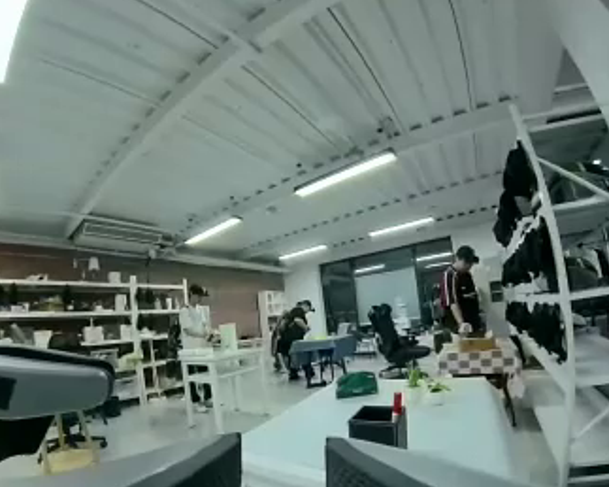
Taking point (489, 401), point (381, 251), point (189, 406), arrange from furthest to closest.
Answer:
point (381, 251) → point (189, 406) → point (489, 401)

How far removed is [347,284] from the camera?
5263mm

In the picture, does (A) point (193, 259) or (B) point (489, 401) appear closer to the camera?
(B) point (489, 401)

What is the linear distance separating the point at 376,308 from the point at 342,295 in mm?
1328

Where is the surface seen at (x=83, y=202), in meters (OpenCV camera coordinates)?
(-2.742, -0.621, 3.043)

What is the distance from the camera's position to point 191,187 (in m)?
3.510

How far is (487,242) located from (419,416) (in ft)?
16.841

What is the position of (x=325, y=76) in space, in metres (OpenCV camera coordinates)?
(0.177, -1.342, 2.204)

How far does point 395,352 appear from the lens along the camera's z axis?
3576 mm

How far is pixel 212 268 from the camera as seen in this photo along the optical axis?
17.721ft

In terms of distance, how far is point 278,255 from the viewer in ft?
17.258

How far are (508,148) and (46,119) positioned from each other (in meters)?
4.977

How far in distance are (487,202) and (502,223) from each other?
9.994 ft

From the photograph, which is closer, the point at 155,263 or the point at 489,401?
the point at 489,401

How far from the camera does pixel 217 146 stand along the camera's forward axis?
9.377ft

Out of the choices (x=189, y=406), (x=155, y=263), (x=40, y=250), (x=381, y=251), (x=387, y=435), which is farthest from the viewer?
(x=381, y=251)

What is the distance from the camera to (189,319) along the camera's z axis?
2.845 meters

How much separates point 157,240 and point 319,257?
2.920 meters

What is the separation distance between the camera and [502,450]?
1.354 feet

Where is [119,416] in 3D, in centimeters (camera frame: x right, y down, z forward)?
(-242.5, 217.9, 281.5)

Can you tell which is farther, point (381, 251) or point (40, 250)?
point (381, 251)

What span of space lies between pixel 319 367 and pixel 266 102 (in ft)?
12.672

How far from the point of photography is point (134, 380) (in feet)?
11.401
